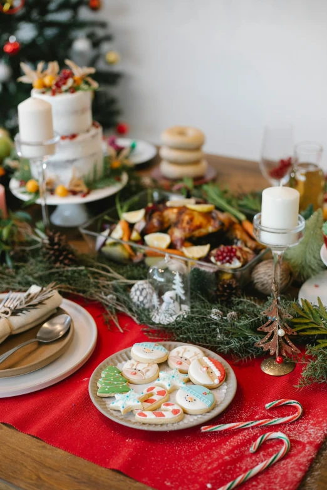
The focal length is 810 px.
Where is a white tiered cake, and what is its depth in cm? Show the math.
Location: (74, 137)
Endpoints: (67, 91), (80, 178)
Size in the image = √((80 − 67)² + (178 − 91)²) = 88 px
True size ≈ 18.4 cm
Distance from the camera = focal length × true size / size in the image = 810 × 18.4 / 88 = 169.4 cm
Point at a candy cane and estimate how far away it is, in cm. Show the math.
Location: (262, 421)
Endpoints: (201, 431), (302, 407)
Size in the image = √((302 − 201)² + (431 − 407)²) = 104 px
True size ≈ 15.1 cm
Distance from the camera = focal length × true size / size in the image = 810 × 15.1 / 104 = 117.6 cm
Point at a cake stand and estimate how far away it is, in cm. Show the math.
Location: (71, 203)
Endpoints: (18, 198), (126, 183)
Size in the image = √((126 − 18)² + (198 − 183)²) = 109 px
True size ≈ 23.7 cm
Distance from the camera = focal length × true size / size in the image = 810 × 23.7 / 109 = 176.1 cm
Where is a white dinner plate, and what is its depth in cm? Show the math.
Location: (188, 419)
Endpoints: (88, 390), (235, 393)
Size in the image = √((235 − 88)² + (393 − 390)²) = 147 px
True size ≈ 21.7 cm
Distance from the camera = focal length × true size / size in the image = 810 × 21.7 / 147 = 119.6 cm
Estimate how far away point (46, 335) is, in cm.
130.7
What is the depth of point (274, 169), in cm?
177.5
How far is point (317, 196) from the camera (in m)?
1.643
